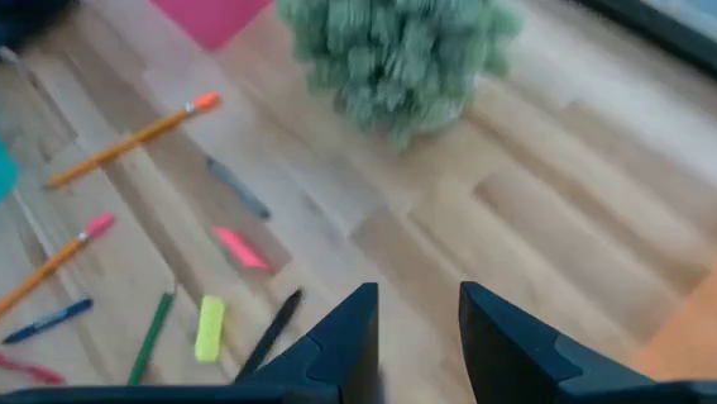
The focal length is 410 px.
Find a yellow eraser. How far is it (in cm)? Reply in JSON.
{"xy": [213, 309], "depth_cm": 32.2}
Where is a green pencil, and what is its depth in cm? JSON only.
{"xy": [167, 298], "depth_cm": 34.2}
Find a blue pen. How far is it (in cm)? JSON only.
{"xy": [68, 312], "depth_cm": 35.6}
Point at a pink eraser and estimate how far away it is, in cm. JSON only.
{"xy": [232, 239], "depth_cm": 32.8}
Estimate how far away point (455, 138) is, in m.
0.336
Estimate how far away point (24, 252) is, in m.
0.387
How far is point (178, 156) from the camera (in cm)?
38.4
